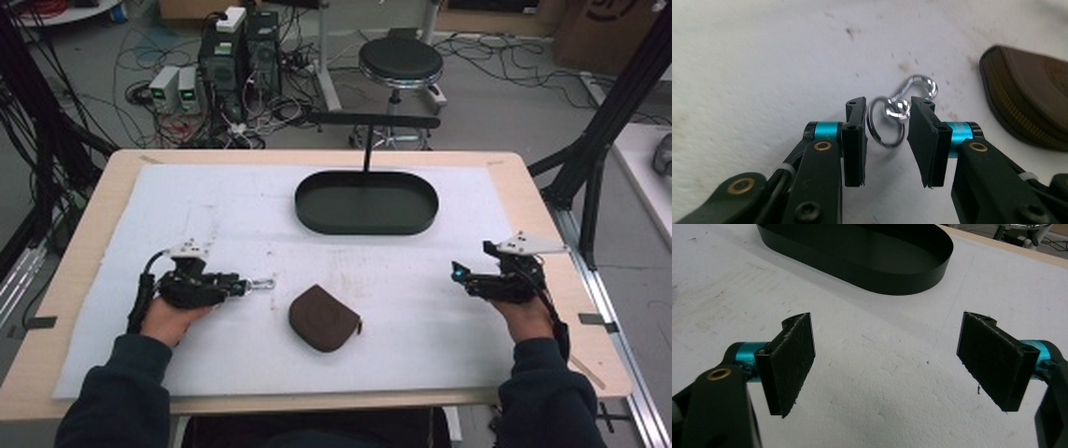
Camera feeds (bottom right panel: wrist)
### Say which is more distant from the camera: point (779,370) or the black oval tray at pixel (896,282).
The black oval tray at pixel (896,282) is deeper.

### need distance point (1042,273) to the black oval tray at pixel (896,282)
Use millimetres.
Roughly 216mm.

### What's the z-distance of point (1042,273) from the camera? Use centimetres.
I'd estimate 27.6cm.

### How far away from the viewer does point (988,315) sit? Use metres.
Its depth is about 0.221m.

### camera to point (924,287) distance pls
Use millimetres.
Somewhere near 237mm.

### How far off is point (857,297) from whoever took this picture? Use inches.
Looks like 9.1in.

